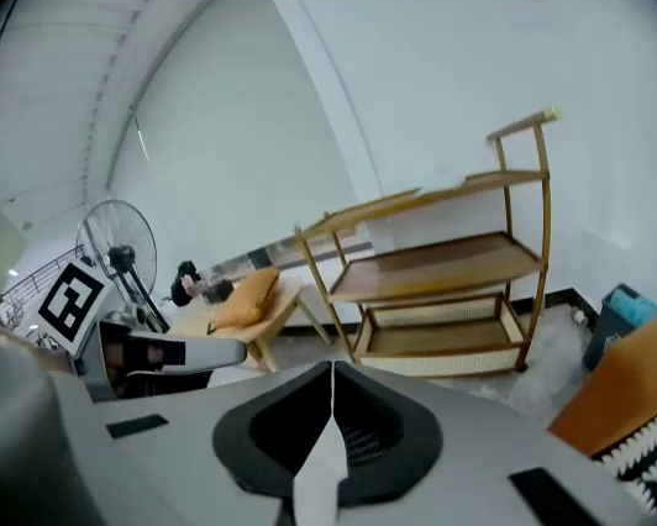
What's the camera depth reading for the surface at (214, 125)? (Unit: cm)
96.0 cm
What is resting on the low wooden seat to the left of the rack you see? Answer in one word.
Cushion
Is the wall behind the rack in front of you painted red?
No, the wall is white.
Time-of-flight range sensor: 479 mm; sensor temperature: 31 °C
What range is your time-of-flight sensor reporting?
My time-of-flight sensor is reporting 479 mm.
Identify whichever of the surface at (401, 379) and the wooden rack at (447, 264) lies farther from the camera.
The wooden rack at (447, 264)
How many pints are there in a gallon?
Eight pints
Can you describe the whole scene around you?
I'm in a white room with a curved ceiling, with a tiered wooden rack against the wall. To its left are an orange cushion on a wooden seat, a large fan and a black-and-white square marker. Parts of my grey and black gripper fill the bottom of the view.
